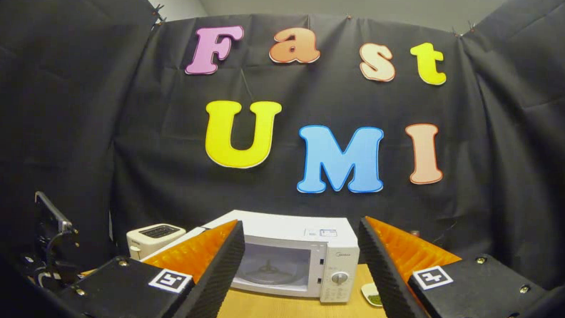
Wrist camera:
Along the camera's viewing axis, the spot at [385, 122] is 879 mm out.
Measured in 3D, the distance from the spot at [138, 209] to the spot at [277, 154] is 727 mm.
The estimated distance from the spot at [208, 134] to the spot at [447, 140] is 1049 mm.
